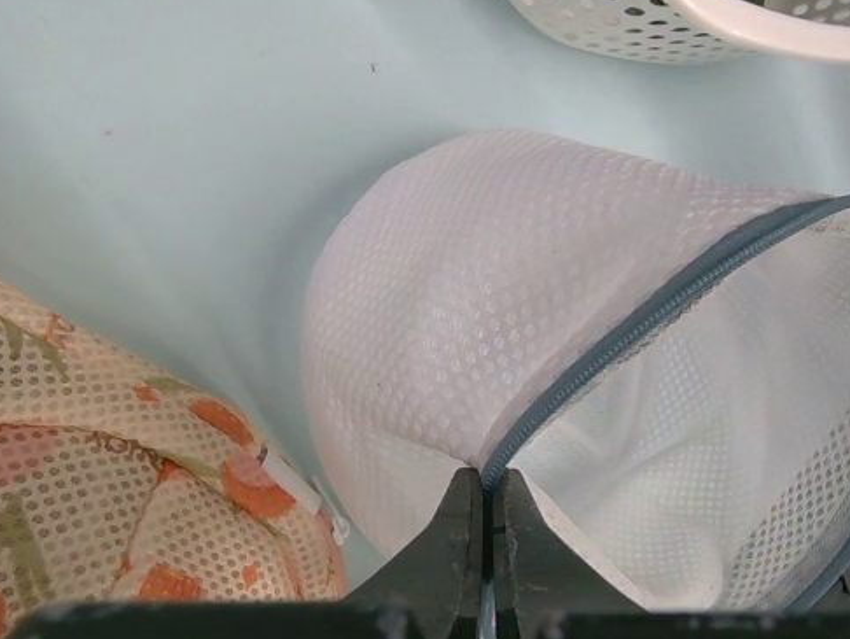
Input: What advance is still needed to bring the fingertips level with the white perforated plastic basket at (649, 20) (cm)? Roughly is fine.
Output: about 17 cm
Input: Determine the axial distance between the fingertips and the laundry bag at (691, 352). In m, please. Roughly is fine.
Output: about 0.09 m
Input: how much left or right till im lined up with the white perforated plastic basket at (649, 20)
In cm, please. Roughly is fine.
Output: 6 cm right
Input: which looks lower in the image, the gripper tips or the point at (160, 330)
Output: the gripper tips
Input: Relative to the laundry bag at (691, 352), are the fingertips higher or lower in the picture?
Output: lower
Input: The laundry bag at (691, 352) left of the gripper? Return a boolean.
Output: false
